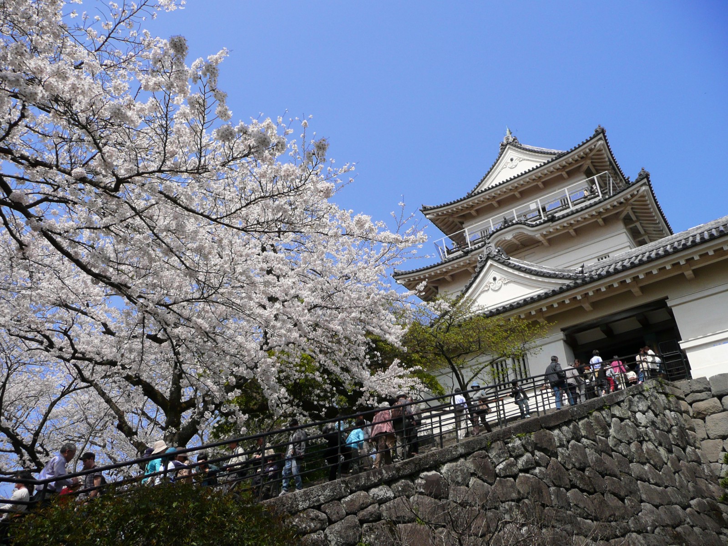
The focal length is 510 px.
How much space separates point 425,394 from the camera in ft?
52.3

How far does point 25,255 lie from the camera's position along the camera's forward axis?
23.9ft

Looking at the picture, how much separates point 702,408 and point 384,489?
344 inches

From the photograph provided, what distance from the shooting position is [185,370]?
35.1ft

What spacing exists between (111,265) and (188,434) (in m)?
4.26

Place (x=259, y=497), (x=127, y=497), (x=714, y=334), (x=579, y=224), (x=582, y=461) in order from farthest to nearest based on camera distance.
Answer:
(x=579, y=224) → (x=714, y=334) → (x=582, y=461) → (x=259, y=497) → (x=127, y=497)

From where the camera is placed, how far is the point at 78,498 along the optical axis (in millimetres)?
6746

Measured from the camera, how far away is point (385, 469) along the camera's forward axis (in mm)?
7207

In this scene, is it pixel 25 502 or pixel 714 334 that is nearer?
pixel 25 502

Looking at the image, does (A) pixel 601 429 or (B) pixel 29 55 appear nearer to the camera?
(B) pixel 29 55

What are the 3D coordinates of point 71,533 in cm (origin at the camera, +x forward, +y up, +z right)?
(456, -232, -260)

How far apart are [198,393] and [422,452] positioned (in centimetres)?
478

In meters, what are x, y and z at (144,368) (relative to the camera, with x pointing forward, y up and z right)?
(11.30, -2.10, -4.82)

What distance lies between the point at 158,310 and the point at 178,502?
3.74 meters

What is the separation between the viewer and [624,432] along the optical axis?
10.3m

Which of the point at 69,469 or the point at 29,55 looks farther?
the point at 69,469

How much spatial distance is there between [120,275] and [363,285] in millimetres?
6242

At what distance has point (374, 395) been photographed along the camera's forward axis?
518 inches

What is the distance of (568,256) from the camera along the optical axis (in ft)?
68.7

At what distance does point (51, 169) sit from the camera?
6.64 metres

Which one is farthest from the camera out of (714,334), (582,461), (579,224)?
(579,224)

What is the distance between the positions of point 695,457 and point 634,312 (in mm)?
4162

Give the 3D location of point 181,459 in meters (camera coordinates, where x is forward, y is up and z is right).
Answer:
(7.84, -2.84, -2.79)
